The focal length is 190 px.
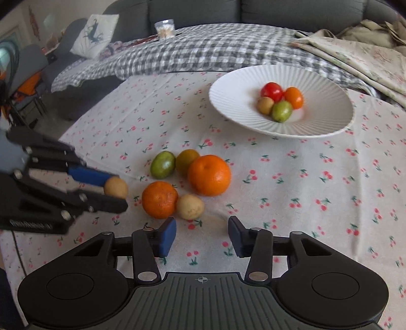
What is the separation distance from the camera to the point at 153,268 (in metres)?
0.06

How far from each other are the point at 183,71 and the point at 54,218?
441 millimetres

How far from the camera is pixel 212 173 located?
173mm

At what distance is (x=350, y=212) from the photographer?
0.14 m

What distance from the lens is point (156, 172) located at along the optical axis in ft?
0.68

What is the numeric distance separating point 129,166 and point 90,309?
0.23 meters

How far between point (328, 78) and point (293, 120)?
0.17m

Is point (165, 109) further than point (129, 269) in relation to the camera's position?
Yes

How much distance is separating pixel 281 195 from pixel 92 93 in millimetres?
859

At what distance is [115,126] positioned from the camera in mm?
328

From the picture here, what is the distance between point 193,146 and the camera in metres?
0.25

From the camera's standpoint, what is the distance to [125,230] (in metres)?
0.18

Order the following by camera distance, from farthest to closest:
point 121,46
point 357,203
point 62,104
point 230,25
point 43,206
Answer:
point 62,104, point 121,46, point 230,25, point 357,203, point 43,206

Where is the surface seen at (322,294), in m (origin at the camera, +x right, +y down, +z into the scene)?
(0.037, 0.037, 0.041)

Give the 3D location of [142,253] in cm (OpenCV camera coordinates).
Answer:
(-2.5, 3.2, 7.1)

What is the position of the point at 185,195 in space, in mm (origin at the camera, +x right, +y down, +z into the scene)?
(-17, 18, 173)

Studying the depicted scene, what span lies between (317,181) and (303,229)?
0.06 metres

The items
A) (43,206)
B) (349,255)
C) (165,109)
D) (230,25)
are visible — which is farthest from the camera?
(230,25)

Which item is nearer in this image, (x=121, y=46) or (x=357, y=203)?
(x=357, y=203)

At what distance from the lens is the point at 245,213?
0.567 feet

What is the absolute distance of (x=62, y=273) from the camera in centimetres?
4.7

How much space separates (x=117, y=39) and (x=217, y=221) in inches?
54.27

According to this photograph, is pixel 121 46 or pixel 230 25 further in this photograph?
pixel 121 46
